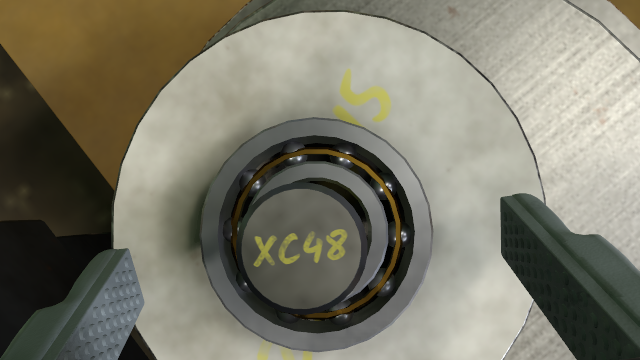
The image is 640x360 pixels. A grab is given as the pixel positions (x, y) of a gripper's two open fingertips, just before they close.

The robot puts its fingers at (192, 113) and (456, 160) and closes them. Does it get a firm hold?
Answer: No

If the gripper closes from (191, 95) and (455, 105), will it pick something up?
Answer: No

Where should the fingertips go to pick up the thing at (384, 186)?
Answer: [[217, 141], [419, 322]]

